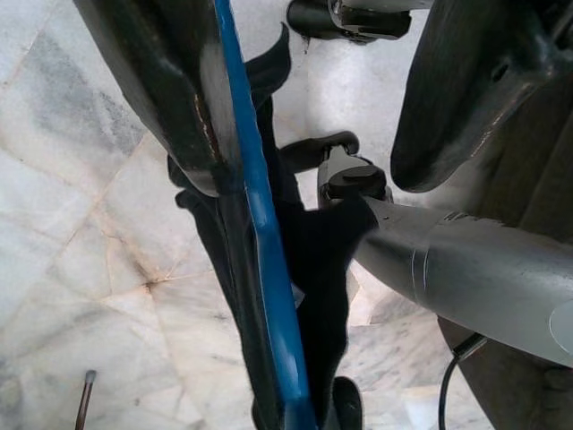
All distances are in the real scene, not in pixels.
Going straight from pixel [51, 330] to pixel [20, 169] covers 0.423 m.
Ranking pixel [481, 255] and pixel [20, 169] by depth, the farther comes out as pixel [20, 169].
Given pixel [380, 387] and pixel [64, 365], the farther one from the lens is pixel [380, 387].
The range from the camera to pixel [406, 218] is 0.350 m.
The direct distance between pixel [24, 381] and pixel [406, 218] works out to 1.110 m.
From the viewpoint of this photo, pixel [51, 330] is 0.896 m away.
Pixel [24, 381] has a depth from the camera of 0.955 m.
